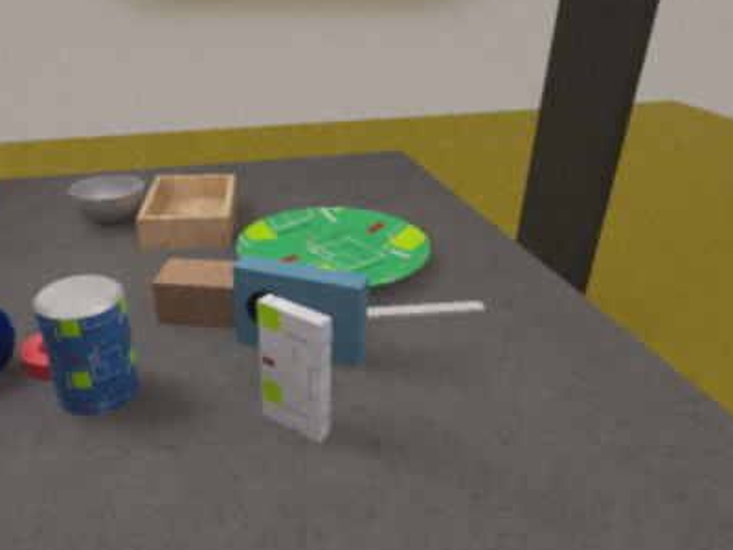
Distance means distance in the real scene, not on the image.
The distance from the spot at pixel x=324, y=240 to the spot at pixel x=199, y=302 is 26.5 cm.
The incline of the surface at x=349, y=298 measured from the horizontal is 90 deg.
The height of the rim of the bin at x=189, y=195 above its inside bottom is 3.7 cm.
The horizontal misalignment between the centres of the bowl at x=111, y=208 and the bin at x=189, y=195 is 12.3 cm.
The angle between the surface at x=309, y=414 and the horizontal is 90 deg.
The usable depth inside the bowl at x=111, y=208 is 4.9 cm.
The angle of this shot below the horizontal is 27 deg.
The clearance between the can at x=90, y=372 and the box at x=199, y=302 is 9.3 cm.
